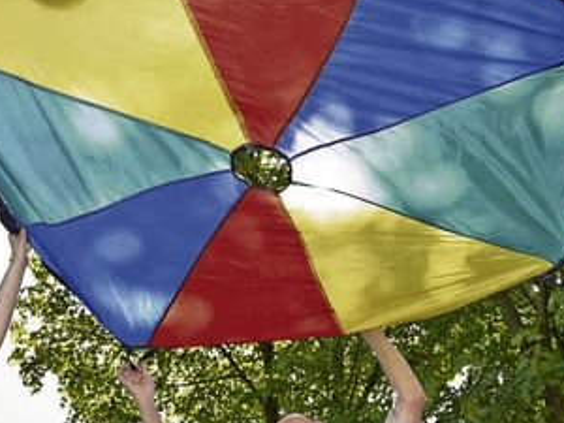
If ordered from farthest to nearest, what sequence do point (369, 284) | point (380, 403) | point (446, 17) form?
point (380, 403), point (369, 284), point (446, 17)

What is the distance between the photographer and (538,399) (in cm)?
1037

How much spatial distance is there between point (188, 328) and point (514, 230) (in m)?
1.82

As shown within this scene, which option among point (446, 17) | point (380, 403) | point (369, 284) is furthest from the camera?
point (380, 403)

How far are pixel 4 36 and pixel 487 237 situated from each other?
2561 millimetres

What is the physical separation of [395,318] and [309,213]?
2.43ft

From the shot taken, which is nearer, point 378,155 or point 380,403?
point 378,155

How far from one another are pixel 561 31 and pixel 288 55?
1.23m

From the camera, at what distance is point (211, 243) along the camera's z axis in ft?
17.3

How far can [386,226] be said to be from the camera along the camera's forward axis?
5140 millimetres

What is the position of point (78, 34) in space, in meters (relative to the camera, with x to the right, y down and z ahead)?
(-0.94, -0.81, 4.45)

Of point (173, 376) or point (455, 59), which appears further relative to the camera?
point (173, 376)

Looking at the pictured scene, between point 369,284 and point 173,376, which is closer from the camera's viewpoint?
point 369,284

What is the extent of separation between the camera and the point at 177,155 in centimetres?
499

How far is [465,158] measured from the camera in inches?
189

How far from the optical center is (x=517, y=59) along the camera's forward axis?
447 cm

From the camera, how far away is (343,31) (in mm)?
4494

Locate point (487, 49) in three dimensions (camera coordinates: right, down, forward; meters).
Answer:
(0.92, -0.73, 4.44)

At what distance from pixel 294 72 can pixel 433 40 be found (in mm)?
698

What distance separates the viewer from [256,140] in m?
5.04

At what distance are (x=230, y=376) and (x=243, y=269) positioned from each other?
910 centimetres

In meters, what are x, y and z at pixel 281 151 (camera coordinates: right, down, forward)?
(-0.01, -0.31, 5.06)

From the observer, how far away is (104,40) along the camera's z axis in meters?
4.49
